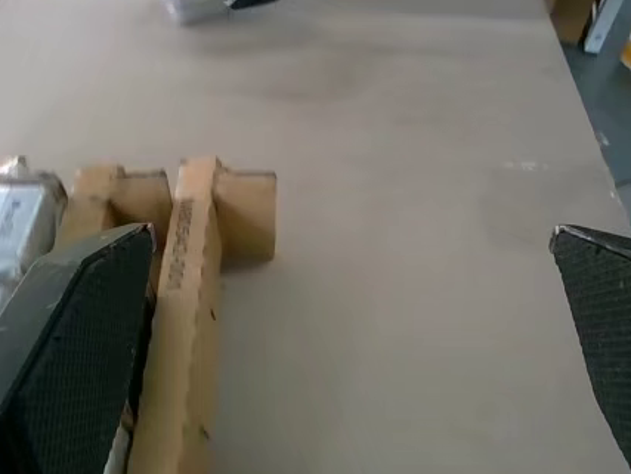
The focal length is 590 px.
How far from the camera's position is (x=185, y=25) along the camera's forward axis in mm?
374

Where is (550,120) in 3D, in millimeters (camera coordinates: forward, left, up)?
(325, -131, 66)

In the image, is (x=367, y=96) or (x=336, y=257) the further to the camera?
(x=367, y=96)

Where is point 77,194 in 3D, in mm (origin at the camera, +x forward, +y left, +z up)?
(238, 99, 18)

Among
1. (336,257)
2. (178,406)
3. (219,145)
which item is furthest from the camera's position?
(219,145)

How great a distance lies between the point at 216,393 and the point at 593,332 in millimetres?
160

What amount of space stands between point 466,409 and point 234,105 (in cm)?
20.4

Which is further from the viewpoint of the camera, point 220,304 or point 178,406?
point 220,304

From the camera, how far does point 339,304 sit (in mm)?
250

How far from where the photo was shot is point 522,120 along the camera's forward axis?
0.33 metres

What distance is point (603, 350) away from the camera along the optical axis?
0.09 metres

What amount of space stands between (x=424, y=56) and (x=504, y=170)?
0.332ft

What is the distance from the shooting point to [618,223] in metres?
0.28

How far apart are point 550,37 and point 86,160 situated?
297 mm

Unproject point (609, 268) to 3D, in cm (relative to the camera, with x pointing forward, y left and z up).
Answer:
(8.6, -4.3, -0.4)

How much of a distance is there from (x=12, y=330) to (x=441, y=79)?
1.044ft

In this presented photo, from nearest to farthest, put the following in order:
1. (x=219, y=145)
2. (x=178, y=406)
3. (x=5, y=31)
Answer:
(x=178, y=406) → (x=219, y=145) → (x=5, y=31)

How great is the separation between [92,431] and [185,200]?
16.6cm

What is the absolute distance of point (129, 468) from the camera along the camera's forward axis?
17.2cm

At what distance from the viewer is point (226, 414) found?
22.0cm

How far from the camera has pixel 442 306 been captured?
0.815ft

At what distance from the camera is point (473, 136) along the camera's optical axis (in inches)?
12.43

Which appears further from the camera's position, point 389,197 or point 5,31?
point 5,31
